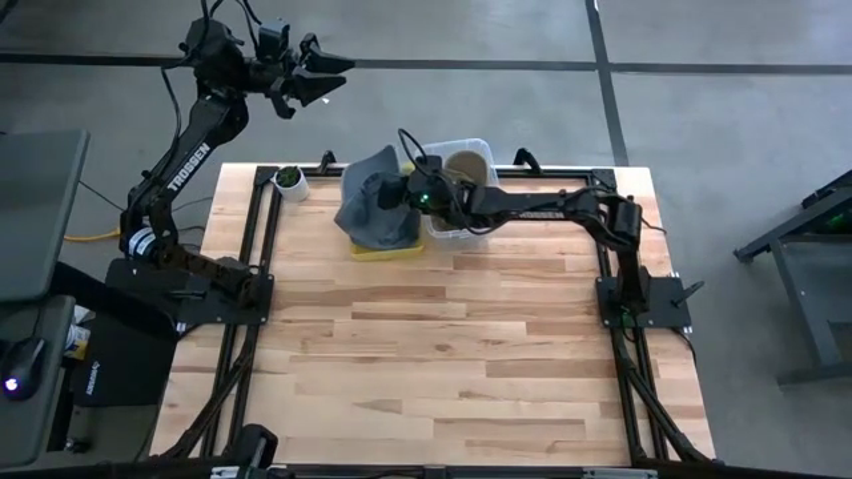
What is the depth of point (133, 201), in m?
0.634
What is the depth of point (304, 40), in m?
0.700
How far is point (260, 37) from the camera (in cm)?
62.3
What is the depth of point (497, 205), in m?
0.763
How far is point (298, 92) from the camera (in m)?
0.648
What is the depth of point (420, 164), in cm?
82.8
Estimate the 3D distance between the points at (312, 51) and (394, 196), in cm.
29.8
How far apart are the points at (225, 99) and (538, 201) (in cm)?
54.3
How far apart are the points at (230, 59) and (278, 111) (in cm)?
10.4
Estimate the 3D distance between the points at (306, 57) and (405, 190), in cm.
30.4
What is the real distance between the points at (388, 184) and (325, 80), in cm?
23.6
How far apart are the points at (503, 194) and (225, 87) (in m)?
0.490
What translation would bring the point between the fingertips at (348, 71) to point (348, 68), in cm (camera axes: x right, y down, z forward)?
-0.3, -1.1, 1.7
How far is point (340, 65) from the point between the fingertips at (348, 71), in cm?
2.7
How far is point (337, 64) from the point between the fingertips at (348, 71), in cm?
3.1
